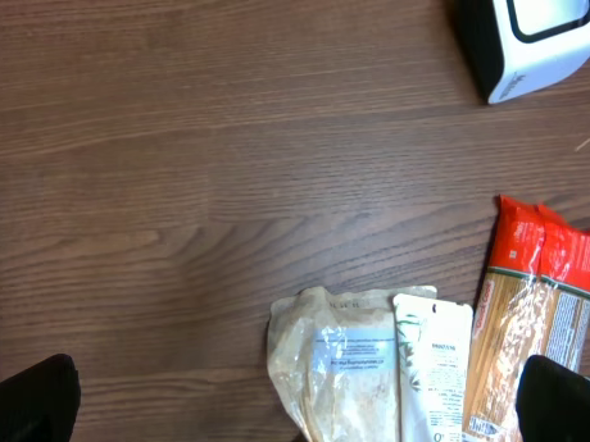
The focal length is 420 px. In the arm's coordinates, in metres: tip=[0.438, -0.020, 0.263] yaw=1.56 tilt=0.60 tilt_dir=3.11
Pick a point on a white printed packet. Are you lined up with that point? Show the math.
White printed packet: at (434, 322)
Going straight down, the gripper lands at: (284, 316)
Offset right in the image ≈ 0.121 m
Offset up in the image ≈ -0.004 m
Image right, in the arm's axes = (cos(yaw), sin(yaw)) = (cos(1.56), sin(1.56)) = (0.011, 1.000)
Image up, in the arm's axes = (-sin(yaw), cos(yaw)) = (-1.000, 0.011)
Move = offset right * image right + offset up * image up = 0.121 * (0.011, 1.000) + (-0.004) * (-1.000, 0.011) = (0.005, 0.121) m
Target = tip + move = (0.438, -0.020) + (0.005, 0.121) = (0.443, 0.101) m
Distance to move = sqrt(0.005^2 + 0.121^2) = 0.121 m
Lined up (within 0.02 m)? 0.121 >= 0.02, so no
